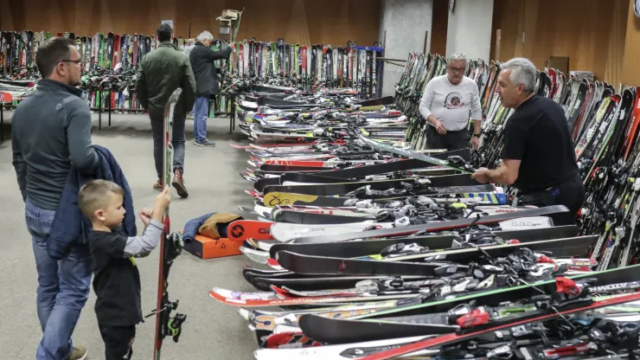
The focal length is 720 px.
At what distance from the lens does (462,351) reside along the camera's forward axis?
2.26 m

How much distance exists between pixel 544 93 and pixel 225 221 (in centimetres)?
336

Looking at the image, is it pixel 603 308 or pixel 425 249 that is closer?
pixel 603 308

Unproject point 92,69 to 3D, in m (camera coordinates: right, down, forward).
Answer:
(-4.42, -2.15, 13.94)

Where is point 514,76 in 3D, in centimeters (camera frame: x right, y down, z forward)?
(102, -54, 385)

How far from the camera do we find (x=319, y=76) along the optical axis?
14732 millimetres

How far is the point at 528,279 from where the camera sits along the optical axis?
2644 mm

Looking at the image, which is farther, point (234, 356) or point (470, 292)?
point (234, 356)

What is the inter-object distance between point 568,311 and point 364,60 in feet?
41.6

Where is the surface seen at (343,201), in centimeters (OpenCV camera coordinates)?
(14, 13, 431)

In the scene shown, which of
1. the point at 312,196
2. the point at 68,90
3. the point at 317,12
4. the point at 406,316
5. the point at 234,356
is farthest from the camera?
the point at 317,12

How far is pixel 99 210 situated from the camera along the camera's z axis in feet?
8.96

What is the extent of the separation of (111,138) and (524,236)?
8982 mm

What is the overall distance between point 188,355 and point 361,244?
45.4 inches

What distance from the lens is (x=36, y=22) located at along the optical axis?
54.3 feet

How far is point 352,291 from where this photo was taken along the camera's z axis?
2.89 meters

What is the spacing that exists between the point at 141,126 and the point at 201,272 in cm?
823

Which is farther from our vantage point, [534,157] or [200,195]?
[200,195]

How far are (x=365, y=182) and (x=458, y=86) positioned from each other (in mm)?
2136

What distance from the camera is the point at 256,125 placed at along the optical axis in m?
7.82

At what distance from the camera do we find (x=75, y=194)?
9.70 ft

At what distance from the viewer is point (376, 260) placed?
2.97 metres

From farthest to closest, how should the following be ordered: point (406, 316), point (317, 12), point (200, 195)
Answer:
point (317, 12)
point (200, 195)
point (406, 316)
